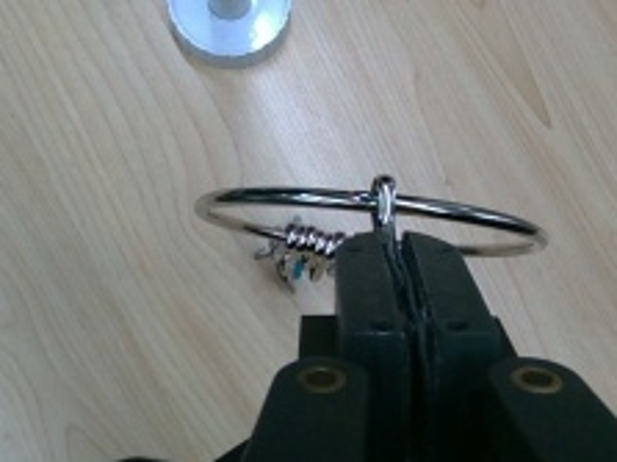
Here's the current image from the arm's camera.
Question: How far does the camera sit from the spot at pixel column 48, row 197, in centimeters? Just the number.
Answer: 28.4

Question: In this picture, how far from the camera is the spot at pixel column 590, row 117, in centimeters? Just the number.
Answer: 31.0

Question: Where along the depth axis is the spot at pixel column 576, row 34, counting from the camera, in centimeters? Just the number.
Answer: 31.4

